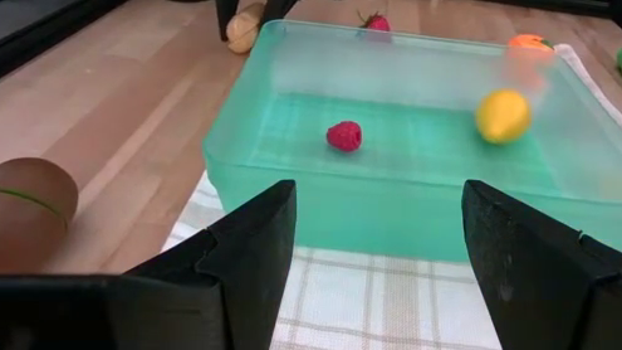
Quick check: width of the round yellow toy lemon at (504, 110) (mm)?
44 mm
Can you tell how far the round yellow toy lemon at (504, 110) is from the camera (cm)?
32.6 cm
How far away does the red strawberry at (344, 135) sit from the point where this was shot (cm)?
30.9 cm
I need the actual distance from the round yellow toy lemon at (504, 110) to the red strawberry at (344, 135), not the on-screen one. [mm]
131 mm
